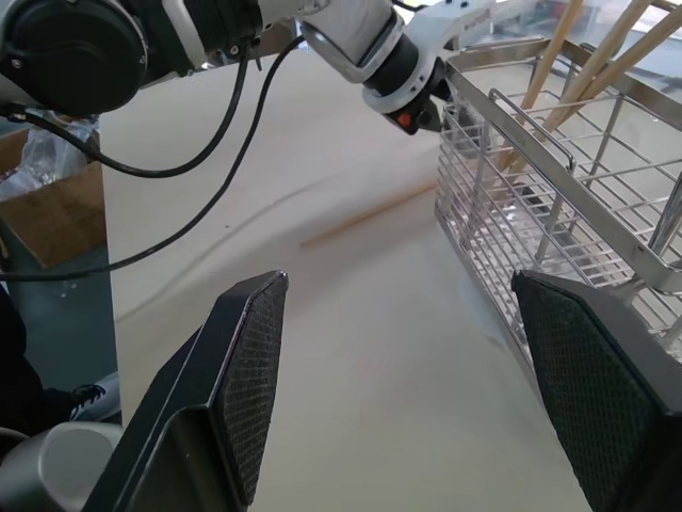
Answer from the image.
camera-to-point at (568, 448) distance: 7.6 cm
the point at (71, 493)/the point at (442, 336) closer to camera: The point at (442, 336)
true distance the point at (463, 41) to the point at (474, 29): 1.2 cm
the point at (200, 293) z distance from camera: 33.8 cm
distance from camera to the point at (463, 41): 32.6 cm
